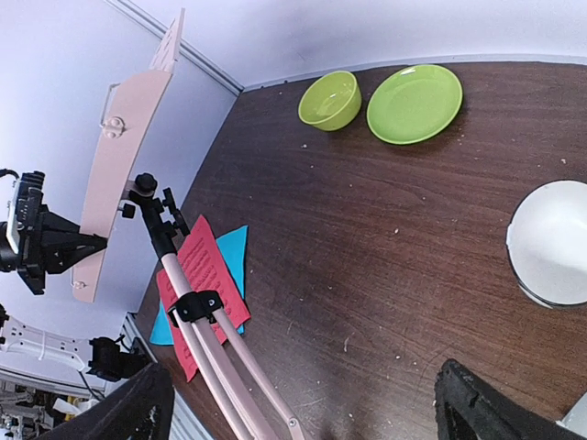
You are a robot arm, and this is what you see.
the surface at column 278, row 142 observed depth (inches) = 24
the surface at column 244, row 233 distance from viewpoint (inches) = 22
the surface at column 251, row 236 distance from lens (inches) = 21
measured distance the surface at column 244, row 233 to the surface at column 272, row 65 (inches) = 17
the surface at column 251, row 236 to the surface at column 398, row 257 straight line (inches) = 11
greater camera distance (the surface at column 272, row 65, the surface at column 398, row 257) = surface at column 272, row 65
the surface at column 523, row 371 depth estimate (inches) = 9
